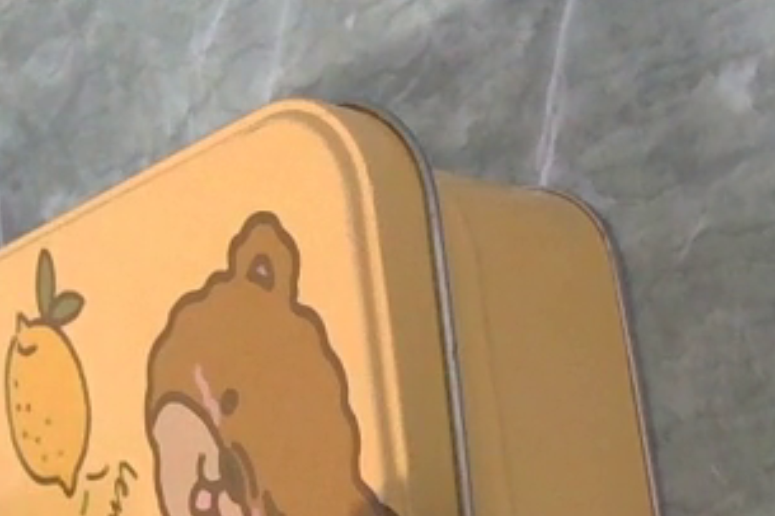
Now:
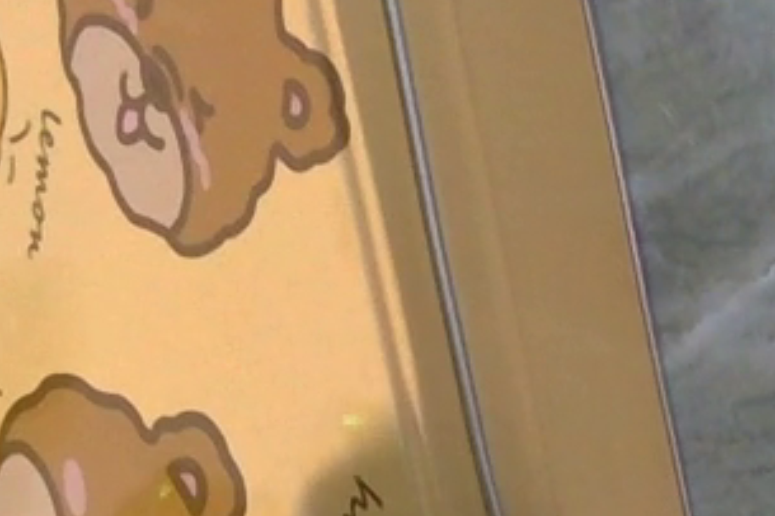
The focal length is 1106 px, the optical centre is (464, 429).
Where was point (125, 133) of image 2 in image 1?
[198, 509]
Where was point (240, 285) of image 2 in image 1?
out of view
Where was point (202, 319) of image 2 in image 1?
out of view
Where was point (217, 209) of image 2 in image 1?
out of view
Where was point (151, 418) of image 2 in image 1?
out of view
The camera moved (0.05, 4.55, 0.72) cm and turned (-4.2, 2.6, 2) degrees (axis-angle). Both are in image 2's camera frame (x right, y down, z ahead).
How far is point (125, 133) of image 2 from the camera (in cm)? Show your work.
Match in image 1: (198, 509)
Lens distortion: small
With the camera's turn undone = (198, 509) rotated by (4.2, -2.6, -2) degrees = (147, 438)
Shift in y = 438 - 133 = 305 px
Pixels from centre = 438 - 429 = 9 px
Depth = (focal length * move down - pixels from centre * move ahead) / shift = (1106 * 4.55 - 9 * 0.72) / 305 = (5032.3 - 6.48) / 305 = 5025.82 / 305 = 16.5 cm
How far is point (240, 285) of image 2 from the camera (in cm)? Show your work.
Match in image 1: out of view, so can't triangulate
Depth by eye ~ 14.9 cm
